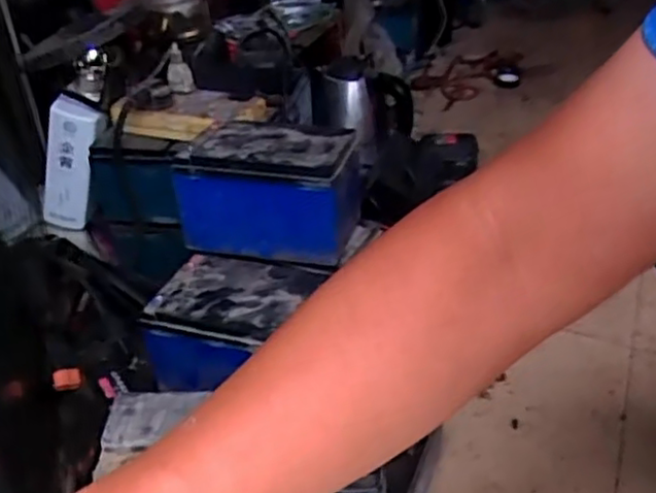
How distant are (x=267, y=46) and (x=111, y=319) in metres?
0.44

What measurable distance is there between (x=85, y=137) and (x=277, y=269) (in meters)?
0.35

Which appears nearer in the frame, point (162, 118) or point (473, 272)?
point (473, 272)

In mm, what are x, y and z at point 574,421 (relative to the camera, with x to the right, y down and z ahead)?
(301, 214, 824)

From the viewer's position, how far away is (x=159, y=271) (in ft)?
2.92

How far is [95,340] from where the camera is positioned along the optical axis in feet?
2.51

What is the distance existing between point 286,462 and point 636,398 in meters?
0.71

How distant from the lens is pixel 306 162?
60.4 centimetres

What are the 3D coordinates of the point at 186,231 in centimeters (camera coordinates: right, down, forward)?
(-13.4, -1.4, 66.7)

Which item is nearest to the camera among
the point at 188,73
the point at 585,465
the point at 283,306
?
the point at 283,306

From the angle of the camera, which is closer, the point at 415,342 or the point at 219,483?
the point at 219,483

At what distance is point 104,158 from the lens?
82.8 centimetres

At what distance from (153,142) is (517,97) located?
1204 mm

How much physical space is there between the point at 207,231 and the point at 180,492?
0.41 meters

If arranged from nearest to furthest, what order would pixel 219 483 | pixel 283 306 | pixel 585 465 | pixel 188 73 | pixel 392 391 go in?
pixel 219 483 < pixel 392 391 < pixel 283 306 < pixel 585 465 < pixel 188 73

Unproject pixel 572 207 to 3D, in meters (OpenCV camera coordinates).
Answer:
(0.106, -0.017, 0.293)

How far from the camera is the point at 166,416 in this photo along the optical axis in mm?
457

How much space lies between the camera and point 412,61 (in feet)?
6.27

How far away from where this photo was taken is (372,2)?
177.1 centimetres

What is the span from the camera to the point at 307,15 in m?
1.30

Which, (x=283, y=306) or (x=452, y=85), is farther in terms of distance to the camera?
(x=452, y=85)

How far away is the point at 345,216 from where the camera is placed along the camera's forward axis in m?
0.69

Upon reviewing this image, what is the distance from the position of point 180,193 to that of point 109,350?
19.3 cm
